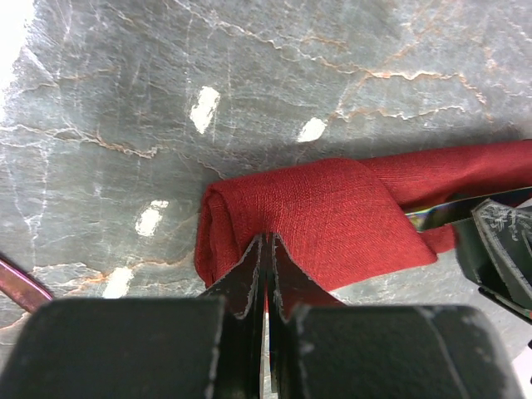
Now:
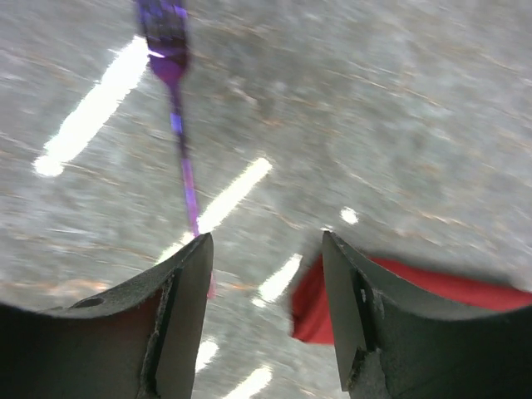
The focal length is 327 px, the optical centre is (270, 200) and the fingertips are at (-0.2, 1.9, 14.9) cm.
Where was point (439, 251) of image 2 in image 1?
[405, 127]
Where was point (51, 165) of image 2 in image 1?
out of view
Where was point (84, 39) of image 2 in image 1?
out of view
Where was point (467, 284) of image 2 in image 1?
[462, 156]
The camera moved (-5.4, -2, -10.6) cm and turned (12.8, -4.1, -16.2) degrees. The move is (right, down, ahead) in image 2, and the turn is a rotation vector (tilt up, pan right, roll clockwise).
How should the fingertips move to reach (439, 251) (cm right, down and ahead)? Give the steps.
Match in image 1: (405, 127)
Lens distortion: small
Without the rotation = (405, 127) rotated by (-12.8, 4.1, 16.2) degrees = (436, 244)
Shift in y = 244 - 251 = -7 px, too small to triangulate
Estimated depth ≈ 29.0 cm
Right of the camera = (x - centre x) · depth / focal length = (439 - 270) · 29.0 / 327 = 15.0 cm
Down from the camera = (y - centre y) · depth / focal length = (251 - 200) · 29.0 / 327 = 4.5 cm
Offset = (right, down, depth) - fingertips = (15.0, 4.5, 29.0) - (-0.2, 1.9, 14.9) = (15.2, 2.6, 14.1) cm
Would closing now pinch that exact spot? no
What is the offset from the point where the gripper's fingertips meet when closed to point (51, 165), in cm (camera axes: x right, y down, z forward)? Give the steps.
Match in image 1: out of view, so can't triangulate
Estimated depth ≈ 18.5 cm
Right of the camera ≈ -12.6 cm
Down from the camera ≈ -2.0 cm
Offset = (right, down, depth) - fingertips = (-12.6, -2.0, 18.5) - (-0.2, 1.9, 14.9) = (-12.4, -3.9, 3.6) cm
Would closing now pinch that exact spot? no
